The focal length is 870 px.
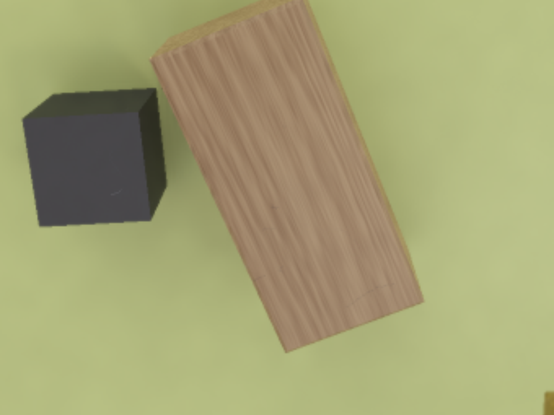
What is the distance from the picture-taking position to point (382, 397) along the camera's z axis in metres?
0.280

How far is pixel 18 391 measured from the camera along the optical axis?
0.926 ft

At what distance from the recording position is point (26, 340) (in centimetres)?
27.6

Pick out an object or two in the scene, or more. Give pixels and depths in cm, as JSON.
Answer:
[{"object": "cube", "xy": [96, 157], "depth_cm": 22.4}, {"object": "block", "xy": [289, 168], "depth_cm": 21.7}]

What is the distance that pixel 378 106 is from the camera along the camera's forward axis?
0.813 ft
